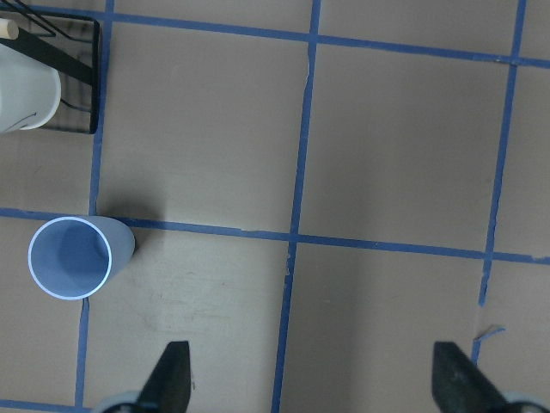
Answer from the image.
Seen from the wrist camera, the light blue plastic cup is offset from the fingertips by 24 centimetres left.
In the gripper's forward direction, the gap from the tips to the light blue plastic cup measures 28 centimetres.
